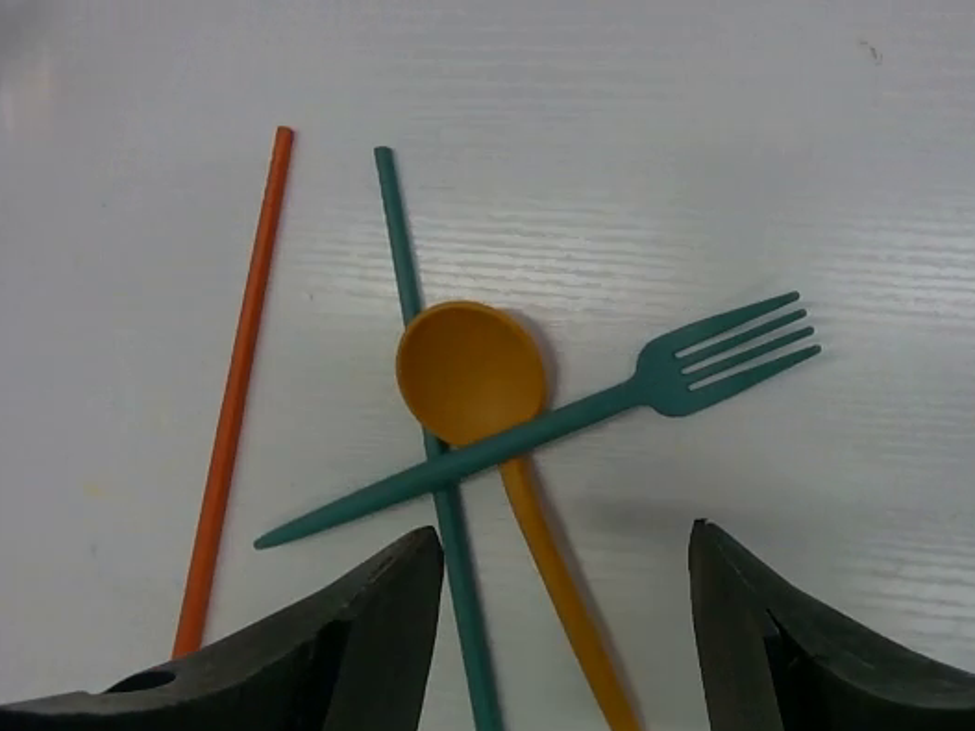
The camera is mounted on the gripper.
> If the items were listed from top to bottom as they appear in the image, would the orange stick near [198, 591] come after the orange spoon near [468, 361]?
Yes
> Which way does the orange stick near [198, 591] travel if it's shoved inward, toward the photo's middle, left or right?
Right
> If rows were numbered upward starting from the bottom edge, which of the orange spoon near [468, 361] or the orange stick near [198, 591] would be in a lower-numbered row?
The orange stick
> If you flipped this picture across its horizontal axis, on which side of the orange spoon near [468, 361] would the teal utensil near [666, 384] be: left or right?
Right
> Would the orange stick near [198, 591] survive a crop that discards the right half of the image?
Yes
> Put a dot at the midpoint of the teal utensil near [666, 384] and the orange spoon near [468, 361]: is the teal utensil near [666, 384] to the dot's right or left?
Right
